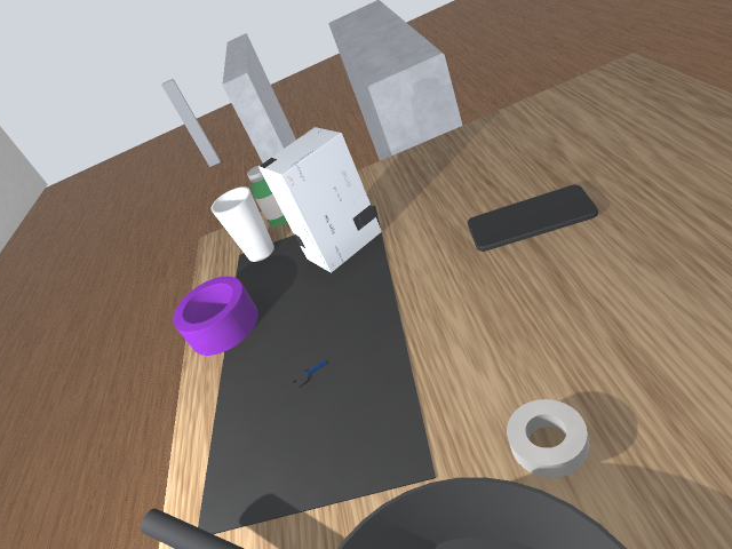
Which has the larger distance to the camera, the bottle at x=265, y=198 or the key at x=303, y=375?
[a] the key
[b] the bottle
Answer:
b
Checking: how far is the surface at x=476, y=225 from the key at x=303, y=375?
[a] 30cm
[b] 103cm
[c] 192cm
[d] 55cm
Answer:
a
Determine whether the phone at x=531, y=217 is located at a distance greater than 40cm from the camera.
[a] Yes
[b] No
Answer:
a
Which one is deeper in the image, the surface at x=574, y=215 or the surface at x=376, y=180?
[a] the surface at x=376, y=180
[b] the surface at x=574, y=215
Answer:
a
Tell me how far into the scene the surface at x=476, y=225 sits, measured from the camera.
[a] 72cm
[b] 49cm
[c] 104cm
Answer:
a
What distance separates the surface at x=544, y=517 from the camera?
[a] 27cm
[b] 40cm
[c] 59cm
[d] 19cm
Answer:
b
Check if the surface at x=661, y=524 is closer to camera than the surface at x=289, y=479.
[a] Yes
[b] No
Answer:
a
